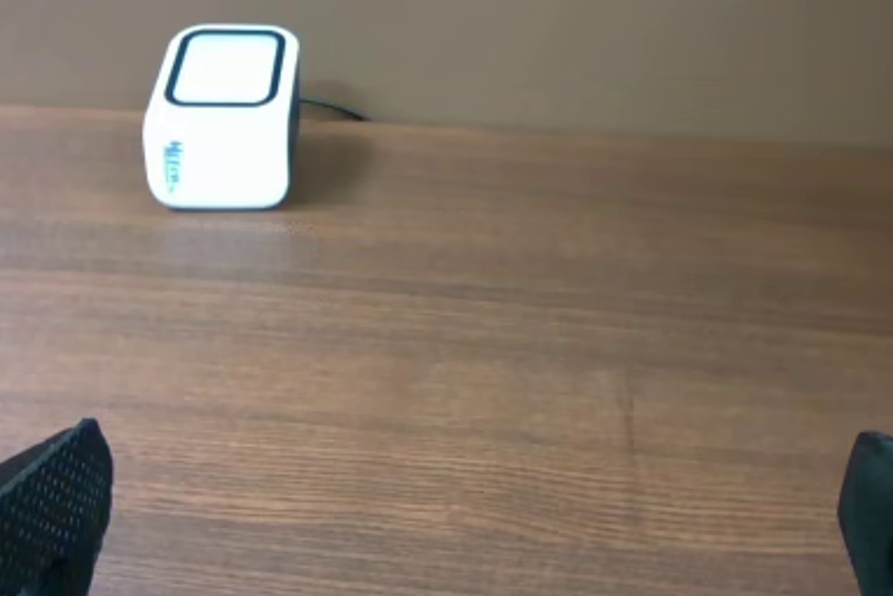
tool tip to the white scanner, distance please
Round it. Answer in a sentence.
Answer:
The white scanner lies roughly 43 cm from the fingertips.
